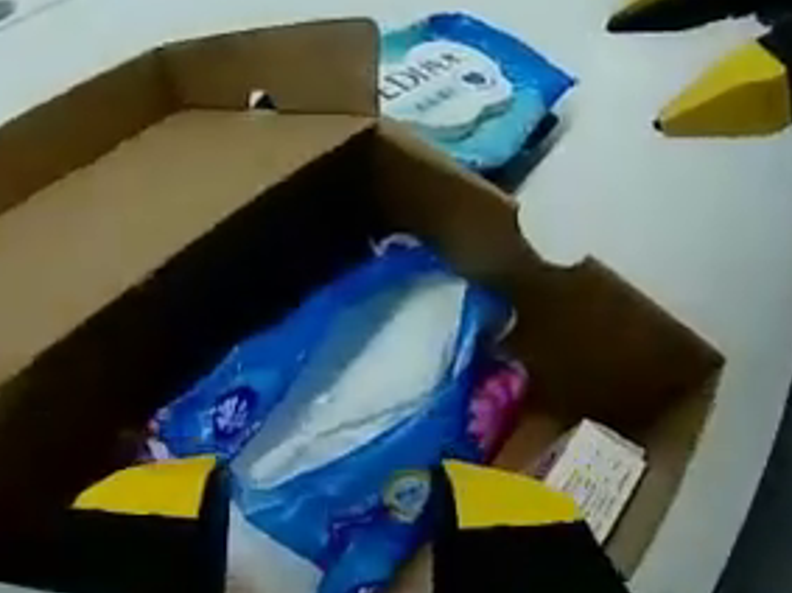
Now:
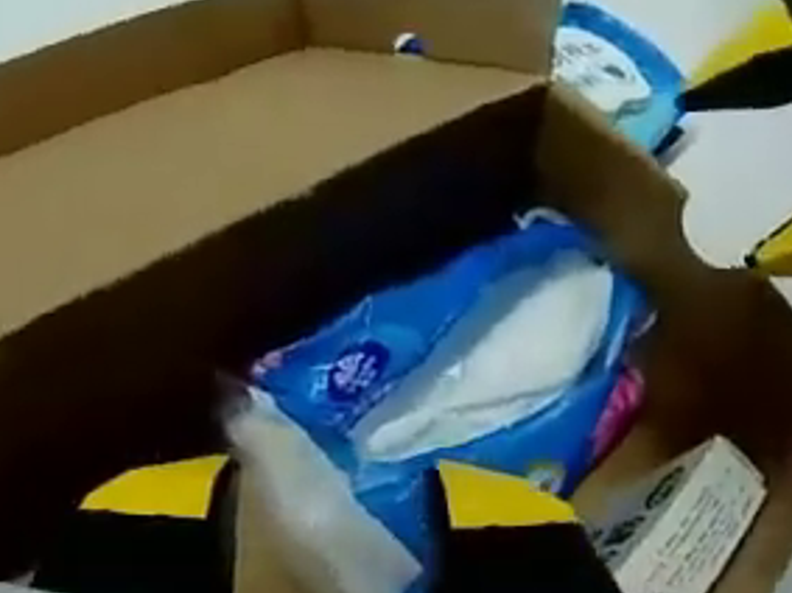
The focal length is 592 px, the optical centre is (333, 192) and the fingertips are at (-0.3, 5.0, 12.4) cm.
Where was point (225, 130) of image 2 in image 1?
[108, 206]
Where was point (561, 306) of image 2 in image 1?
[419, 322]
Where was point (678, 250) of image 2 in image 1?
[522, 255]
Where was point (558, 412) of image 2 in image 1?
[414, 423]
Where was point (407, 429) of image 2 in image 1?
[283, 456]
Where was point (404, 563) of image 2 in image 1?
[307, 571]
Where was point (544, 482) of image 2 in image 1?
[412, 488]
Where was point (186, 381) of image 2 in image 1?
[95, 444]
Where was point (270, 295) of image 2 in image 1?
[161, 352]
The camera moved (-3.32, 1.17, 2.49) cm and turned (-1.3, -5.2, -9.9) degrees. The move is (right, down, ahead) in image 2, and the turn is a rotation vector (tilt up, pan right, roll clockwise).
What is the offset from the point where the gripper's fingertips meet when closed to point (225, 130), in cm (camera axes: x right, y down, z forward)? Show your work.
Same point in image 1: (108, 206)
Lens distortion: too large to triangulate
Depth ≈ 19.9 cm
Right of the camera = (x − centre x) × depth / focal length = (225 − 333) × 19.9 / 592 = -3.6 cm
Down from the camera = (y − centre y) × depth / focal length = (130 − 192) × 19.9 / 592 = -2.1 cm
Offset = (right, down, depth) − fingertips = (-3.6, -2.1, 19.9) − (-0.3, 5.0, 12.4) = (-3.3, -7.1, 7.5) cm
Between the fingers? no
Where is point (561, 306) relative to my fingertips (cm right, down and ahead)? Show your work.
Same point in image 1: (419, 322)
Lens distortion: too large to triangulate
Depth ≈ 17.1 cm
Right of the camera ≈ 7.0 cm
Down from the camera ≈ 3.5 cm
Offset = (right, down, depth) − fingertips = (7.0, 3.5, 17.1) − (-0.3, 5.0, 12.4) = (7.3, -1.5, 4.7) cm
Between the fingers? no
